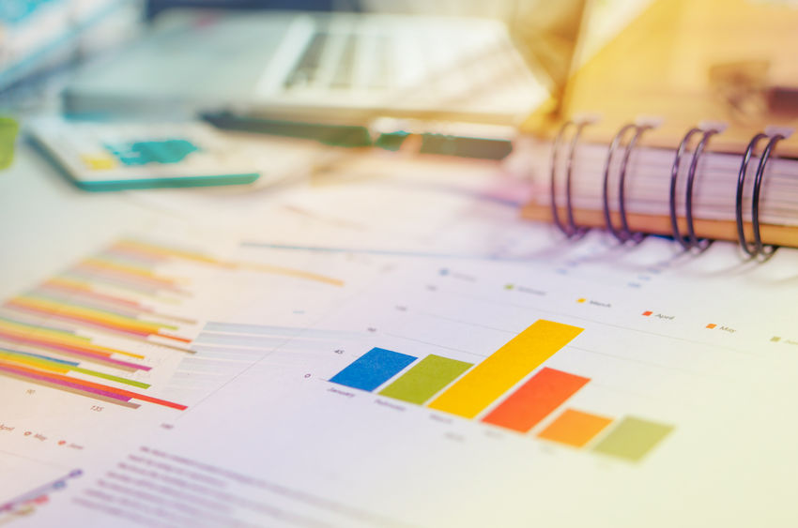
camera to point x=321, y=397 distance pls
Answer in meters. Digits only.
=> 0.385
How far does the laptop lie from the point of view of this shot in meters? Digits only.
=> 0.677
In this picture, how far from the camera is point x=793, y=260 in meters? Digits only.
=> 0.470
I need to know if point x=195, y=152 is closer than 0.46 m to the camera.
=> no
